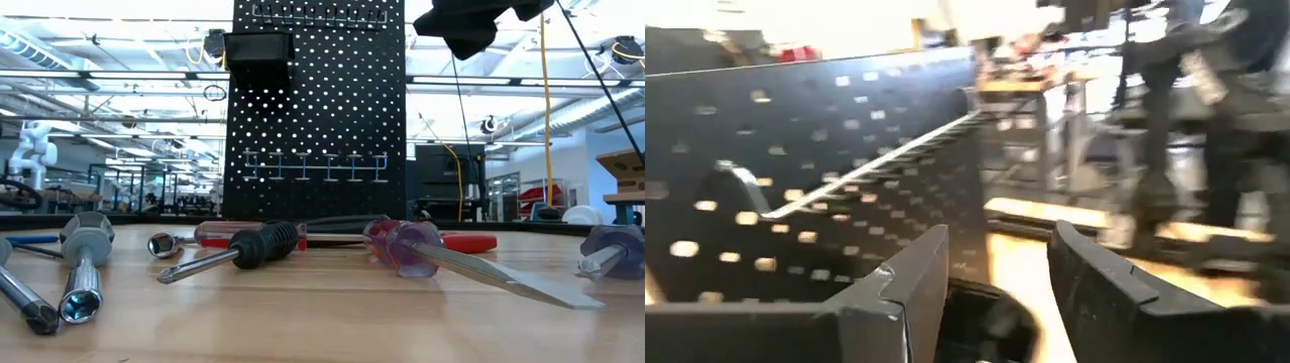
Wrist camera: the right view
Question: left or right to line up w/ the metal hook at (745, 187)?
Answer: left

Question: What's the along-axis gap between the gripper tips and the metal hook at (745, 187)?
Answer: It's 3.3 centimeters.

